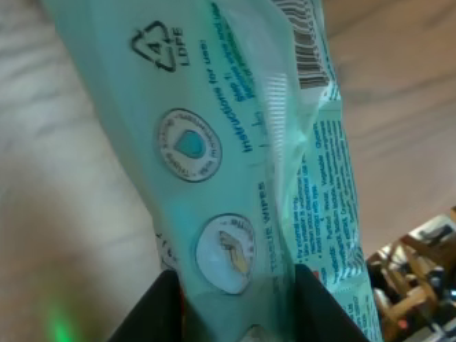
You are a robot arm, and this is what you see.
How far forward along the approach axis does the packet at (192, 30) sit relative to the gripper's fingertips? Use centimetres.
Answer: I'd say 1.1 cm.
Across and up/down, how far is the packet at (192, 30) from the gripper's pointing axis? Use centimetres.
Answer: Move the gripper 0.6 cm left and 5.6 cm up.
